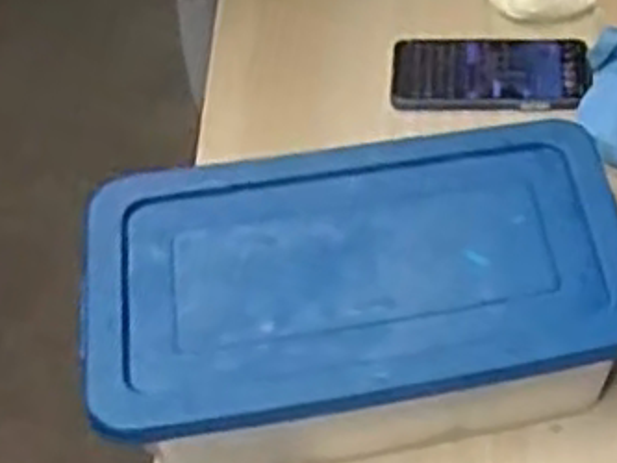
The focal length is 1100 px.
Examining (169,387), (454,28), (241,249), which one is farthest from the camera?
(454,28)

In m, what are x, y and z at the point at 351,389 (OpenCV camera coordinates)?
(0.025, 0.092, 0.652)

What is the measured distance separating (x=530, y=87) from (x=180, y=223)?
0.343 metres

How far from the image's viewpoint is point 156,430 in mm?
647

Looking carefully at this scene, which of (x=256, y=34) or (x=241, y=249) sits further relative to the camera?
(x=256, y=34)

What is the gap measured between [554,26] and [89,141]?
128.4cm

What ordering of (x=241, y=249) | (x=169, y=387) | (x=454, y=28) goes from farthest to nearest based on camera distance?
1. (x=454, y=28)
2. (x=241, y=249)
3. (x=169, y=387)

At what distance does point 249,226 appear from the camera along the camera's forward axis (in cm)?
73.9

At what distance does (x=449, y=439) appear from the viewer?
2.365 feet

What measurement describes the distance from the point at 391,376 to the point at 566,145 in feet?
0.709

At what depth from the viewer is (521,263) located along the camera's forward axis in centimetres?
69.4

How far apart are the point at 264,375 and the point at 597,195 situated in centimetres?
24.6

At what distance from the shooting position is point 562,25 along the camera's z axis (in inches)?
38.75

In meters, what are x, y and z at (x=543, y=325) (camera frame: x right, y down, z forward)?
(0.141, 0.056, 0.659)

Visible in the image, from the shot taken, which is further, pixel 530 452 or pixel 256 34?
pixel 256 34

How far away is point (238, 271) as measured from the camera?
0.717 metres

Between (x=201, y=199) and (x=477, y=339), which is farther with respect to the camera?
(x=201, y=199)

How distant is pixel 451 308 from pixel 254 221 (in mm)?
143

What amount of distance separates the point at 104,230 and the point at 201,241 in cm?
5.9

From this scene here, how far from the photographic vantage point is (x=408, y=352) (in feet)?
2.170

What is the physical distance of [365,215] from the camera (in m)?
0.732

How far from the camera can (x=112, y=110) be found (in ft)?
7.369

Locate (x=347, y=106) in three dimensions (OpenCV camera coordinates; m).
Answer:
(0.036, -0.106, 0.968)
